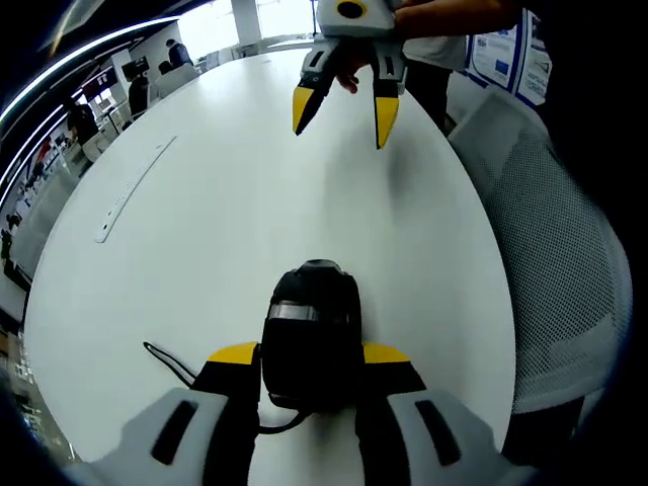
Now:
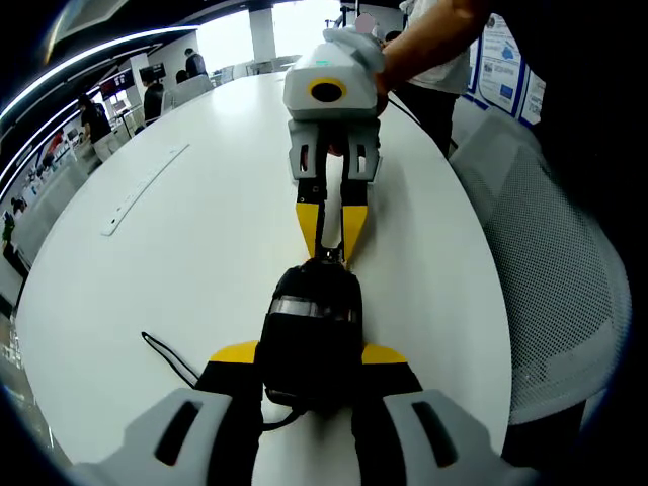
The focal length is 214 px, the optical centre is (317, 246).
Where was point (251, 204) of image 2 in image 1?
[242, 196]
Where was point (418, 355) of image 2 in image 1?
[421, 352]
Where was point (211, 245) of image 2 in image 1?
[203, 244]
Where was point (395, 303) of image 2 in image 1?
[397, 297]
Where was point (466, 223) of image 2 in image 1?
[468, 207]
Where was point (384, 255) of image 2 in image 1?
[384, 246]
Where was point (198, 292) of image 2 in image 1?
[195, 295]
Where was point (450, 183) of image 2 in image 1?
[450, 164]
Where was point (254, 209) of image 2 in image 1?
[246, 201]
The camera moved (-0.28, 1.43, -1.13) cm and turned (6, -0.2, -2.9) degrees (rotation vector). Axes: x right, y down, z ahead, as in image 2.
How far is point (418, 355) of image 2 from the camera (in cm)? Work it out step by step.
Match in image 1: (421, 352)
Lens distortion: too large to triangulate
Depth by eye ~ 14.4 cm
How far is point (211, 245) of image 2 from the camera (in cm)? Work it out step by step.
Match in image 1: (203, 244)
Lens distortion: too large to triangulate
Depth by eye ~ 21.7 cm
